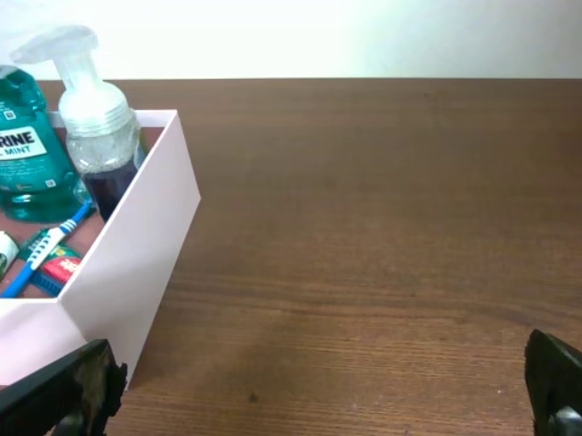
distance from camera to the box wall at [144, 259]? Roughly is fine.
roughly 27 cm

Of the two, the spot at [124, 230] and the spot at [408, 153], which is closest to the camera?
the spot at [124, 230]

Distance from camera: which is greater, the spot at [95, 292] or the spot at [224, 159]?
the spot at [224, 159]

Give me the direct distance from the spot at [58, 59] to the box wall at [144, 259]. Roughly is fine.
roughly 13 cm

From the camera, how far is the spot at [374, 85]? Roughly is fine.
roughly 56 cm

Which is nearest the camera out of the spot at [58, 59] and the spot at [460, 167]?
the spot at [58, 59]

